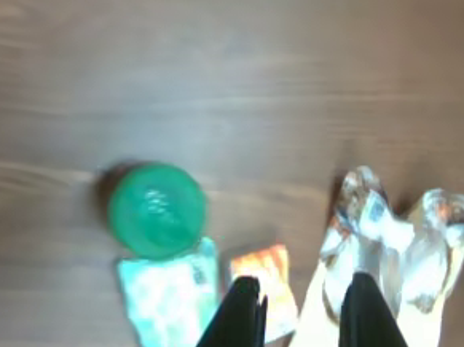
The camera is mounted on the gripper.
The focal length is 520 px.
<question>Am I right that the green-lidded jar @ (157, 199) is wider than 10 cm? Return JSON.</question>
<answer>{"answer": false}</answer>
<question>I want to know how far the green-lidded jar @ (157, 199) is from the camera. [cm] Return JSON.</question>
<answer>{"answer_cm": 35.3}</answer>
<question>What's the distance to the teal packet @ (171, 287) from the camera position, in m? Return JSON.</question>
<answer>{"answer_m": 0.411}</answer>
